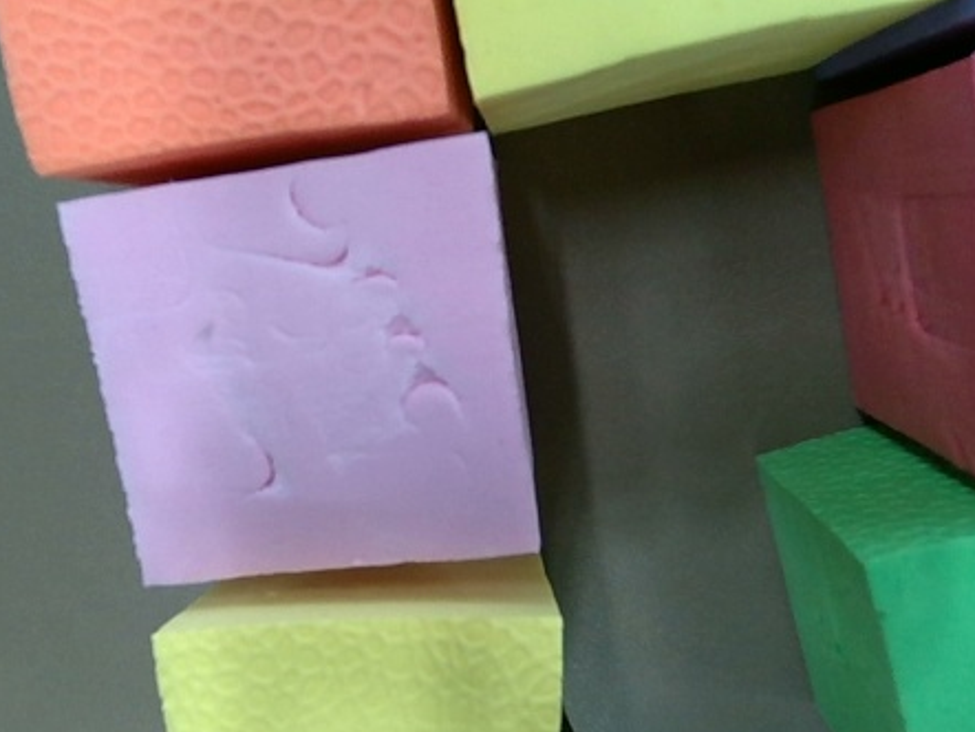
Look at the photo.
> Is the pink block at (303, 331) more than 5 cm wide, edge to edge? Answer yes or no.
yes
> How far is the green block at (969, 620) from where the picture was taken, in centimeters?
Maybe 12.1 cm.
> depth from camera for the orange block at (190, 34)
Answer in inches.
Its depth is about 4.4 in.
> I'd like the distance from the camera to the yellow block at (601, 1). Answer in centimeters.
Looks like 10.8 cm.
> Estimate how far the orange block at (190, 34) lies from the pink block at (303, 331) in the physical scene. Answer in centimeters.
About 4.2 cm.
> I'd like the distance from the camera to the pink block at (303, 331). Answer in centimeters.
The camera is 12.2 cm from the pink block at (303, 331).
